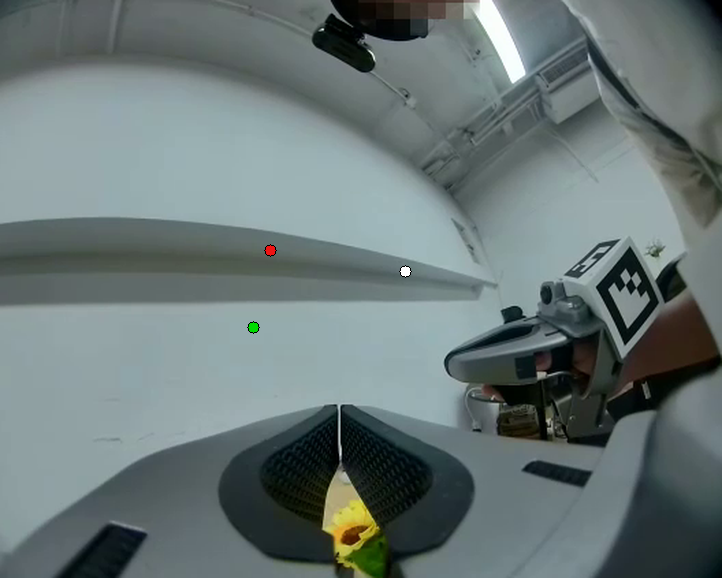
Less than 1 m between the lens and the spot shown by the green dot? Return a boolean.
true

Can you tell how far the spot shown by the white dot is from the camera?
Estimated at 1.147 m.

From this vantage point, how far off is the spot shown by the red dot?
Estimated at 0.627 m.

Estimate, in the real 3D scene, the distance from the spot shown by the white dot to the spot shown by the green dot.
Just about 0.847 m.

